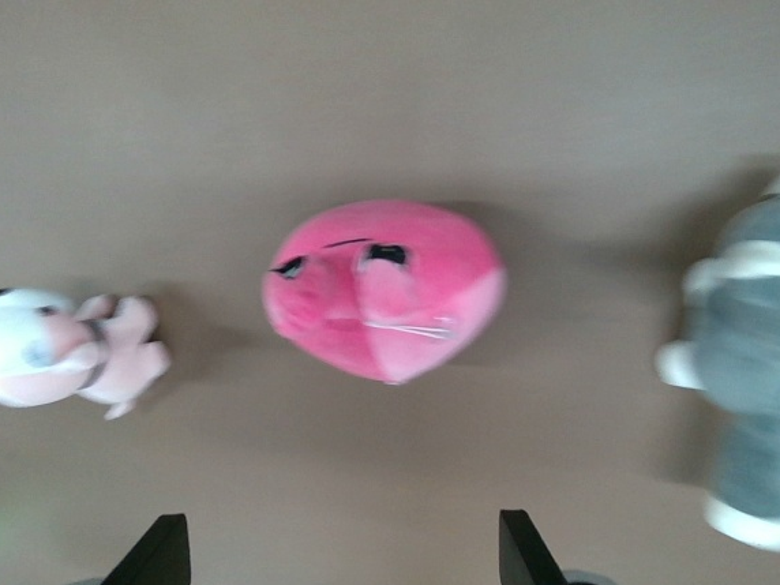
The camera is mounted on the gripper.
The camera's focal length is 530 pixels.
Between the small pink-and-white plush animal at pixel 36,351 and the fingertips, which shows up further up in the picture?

the small pink-and-white plush animal at pixel 36,351

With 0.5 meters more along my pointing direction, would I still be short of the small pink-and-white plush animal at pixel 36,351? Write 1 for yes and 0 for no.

0

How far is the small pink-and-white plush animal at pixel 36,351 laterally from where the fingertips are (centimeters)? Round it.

30 centimeters to the left

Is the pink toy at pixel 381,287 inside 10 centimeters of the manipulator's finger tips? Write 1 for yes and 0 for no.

0

